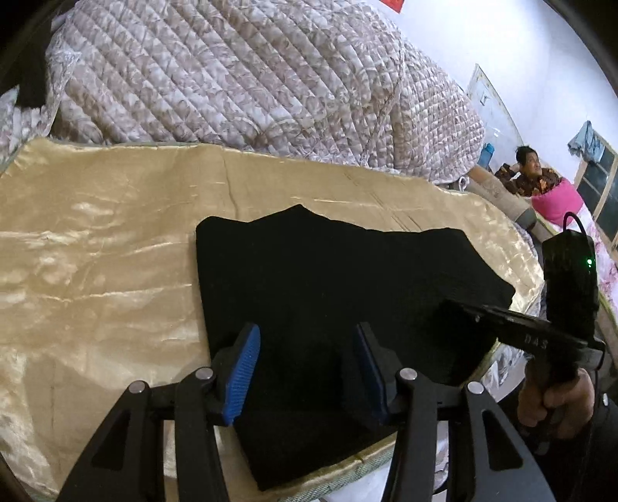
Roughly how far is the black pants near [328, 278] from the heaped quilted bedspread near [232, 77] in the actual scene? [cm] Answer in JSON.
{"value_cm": 43.5}
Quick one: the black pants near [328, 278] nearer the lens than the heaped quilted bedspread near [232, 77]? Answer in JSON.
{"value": true}
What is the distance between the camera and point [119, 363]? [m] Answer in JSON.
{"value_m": 0.099}
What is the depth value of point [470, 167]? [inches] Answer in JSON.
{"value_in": 31.0}
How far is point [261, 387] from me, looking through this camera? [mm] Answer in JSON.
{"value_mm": 119}
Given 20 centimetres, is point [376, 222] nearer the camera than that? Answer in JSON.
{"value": false}
